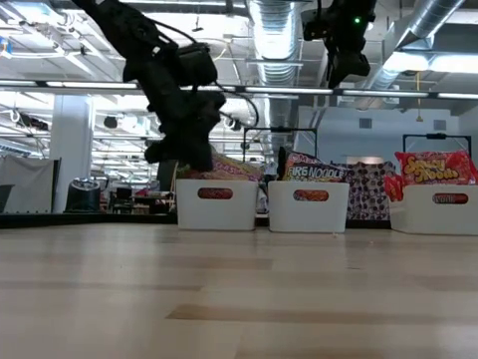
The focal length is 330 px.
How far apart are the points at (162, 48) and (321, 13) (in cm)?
26.5
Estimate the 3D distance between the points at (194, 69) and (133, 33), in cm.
10.6
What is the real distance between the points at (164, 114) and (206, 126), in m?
0.068
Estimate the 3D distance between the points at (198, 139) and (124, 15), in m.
0.219
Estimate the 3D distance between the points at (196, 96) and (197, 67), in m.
0.130
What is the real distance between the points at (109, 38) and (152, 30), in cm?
7.8
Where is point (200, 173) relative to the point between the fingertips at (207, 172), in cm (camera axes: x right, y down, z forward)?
-1.2, 0.2, 0.0
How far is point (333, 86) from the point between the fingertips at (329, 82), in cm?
2.1
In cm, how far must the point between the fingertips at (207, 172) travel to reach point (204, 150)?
3.7
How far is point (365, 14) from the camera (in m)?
0.511
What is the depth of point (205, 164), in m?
0.529
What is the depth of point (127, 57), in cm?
54.7
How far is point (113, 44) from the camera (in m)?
0.540
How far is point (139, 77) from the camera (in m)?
0.533
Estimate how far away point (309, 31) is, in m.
0.512
